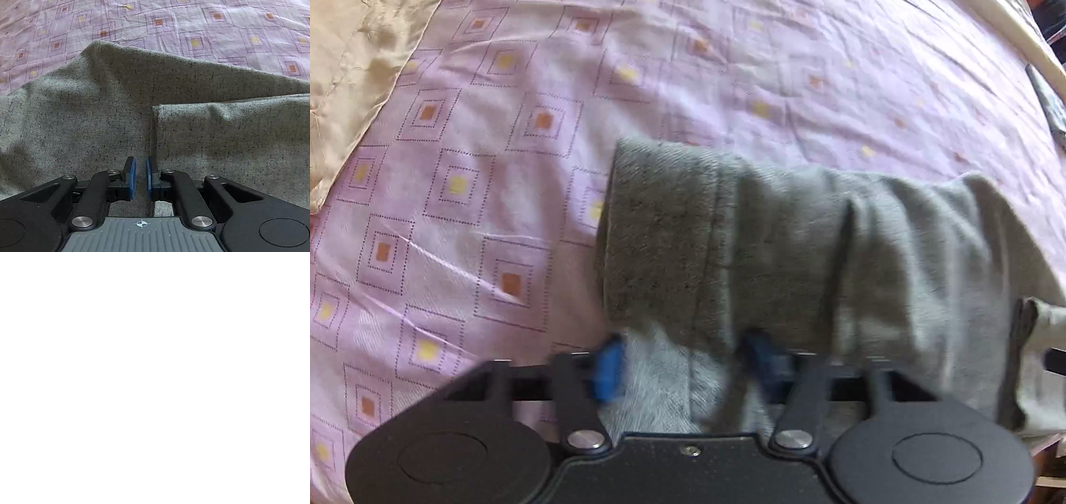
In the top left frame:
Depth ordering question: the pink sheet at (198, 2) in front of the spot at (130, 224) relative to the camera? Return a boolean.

false

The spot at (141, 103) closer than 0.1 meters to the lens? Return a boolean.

false

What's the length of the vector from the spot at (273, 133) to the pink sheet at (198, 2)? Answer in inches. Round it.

8 inches or so.

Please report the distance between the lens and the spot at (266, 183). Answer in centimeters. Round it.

I'd say 18 centimeters.

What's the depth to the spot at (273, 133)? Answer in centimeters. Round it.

It's roughly 19 centimeters from the lens.

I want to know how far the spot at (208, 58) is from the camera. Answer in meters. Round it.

Close to 0.23 meters.

